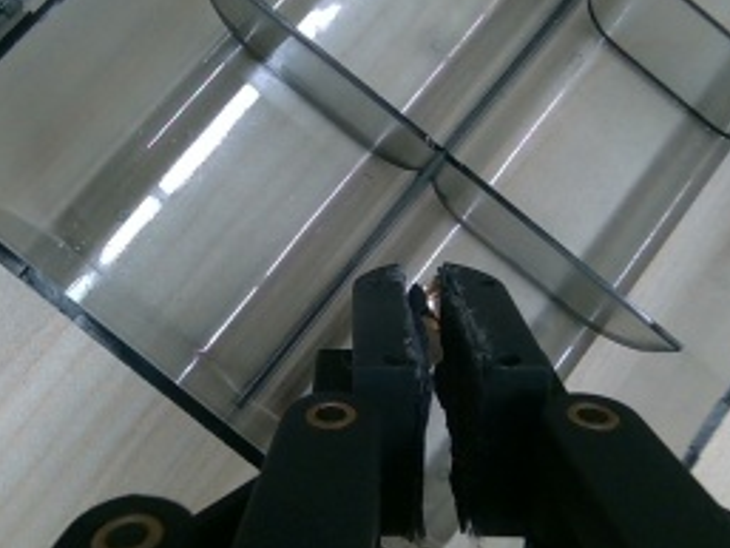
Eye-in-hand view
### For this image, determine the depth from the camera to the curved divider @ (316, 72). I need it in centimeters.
Around 12.6 centimeters.

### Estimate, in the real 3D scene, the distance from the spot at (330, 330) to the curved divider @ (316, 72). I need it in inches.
Just about 2.2 inches.

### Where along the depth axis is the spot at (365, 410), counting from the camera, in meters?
It's 0.072 meters away.

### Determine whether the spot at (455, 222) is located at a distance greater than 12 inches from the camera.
no

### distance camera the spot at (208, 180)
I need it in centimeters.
The camera is 13.7 centimeters from the spot at (208, 180).

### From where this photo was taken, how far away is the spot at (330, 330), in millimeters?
The depth is 136 millimeters.

